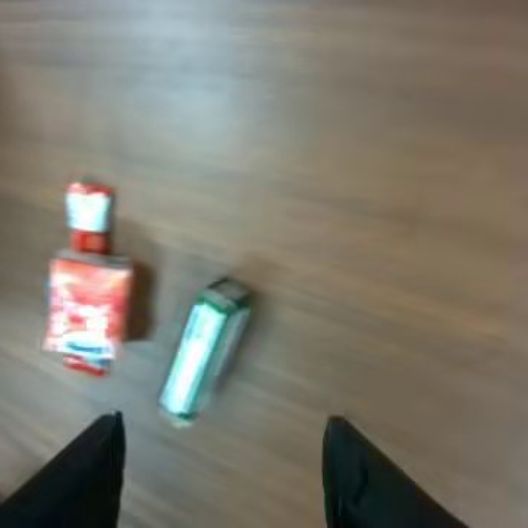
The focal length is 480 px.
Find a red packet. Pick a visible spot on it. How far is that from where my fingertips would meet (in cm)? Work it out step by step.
Where the fingertips would meet: pixel (221, 437), depth ≈ 9.5 cm
Red packet: pixel (91, 277), depth ≈ 31.9 cm
Forward = object depth - fingertip depth = 31.9 - 9.5 = 22.4 cm
Right of the fingertips ≈ -8.8 cm
Down from the fingertips ≈ -2.5 cm
Straight-line distance = √(forward² + right² + down²) = √(22.4² + (-8.8)² + (-2.5)²) = 24.2 cm
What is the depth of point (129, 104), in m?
0.31
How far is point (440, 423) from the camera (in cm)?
27.4
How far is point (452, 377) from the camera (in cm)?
26.4
